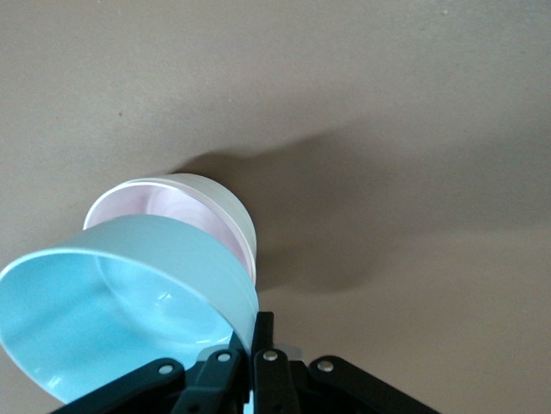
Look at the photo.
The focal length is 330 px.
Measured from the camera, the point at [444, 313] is 0.238 m away.
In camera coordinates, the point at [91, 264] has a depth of 0.174 m.
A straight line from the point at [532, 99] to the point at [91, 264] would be 0.248 m long.
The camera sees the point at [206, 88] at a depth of 0.213 m.
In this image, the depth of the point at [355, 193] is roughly 0.219 m.
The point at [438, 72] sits 0.180 m from the camera.
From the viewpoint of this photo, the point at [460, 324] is 0.239 m away.
